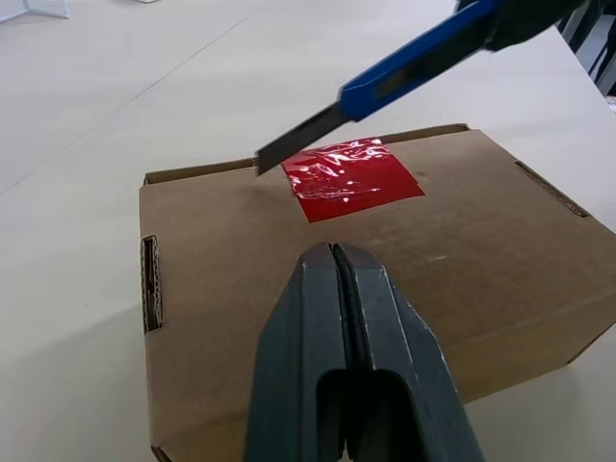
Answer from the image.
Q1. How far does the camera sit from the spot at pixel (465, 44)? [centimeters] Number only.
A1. 12.1

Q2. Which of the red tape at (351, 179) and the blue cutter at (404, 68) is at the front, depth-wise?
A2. blue cutter

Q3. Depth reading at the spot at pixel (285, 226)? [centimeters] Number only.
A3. 12.7

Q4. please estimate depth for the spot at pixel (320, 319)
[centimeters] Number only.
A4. 6.5

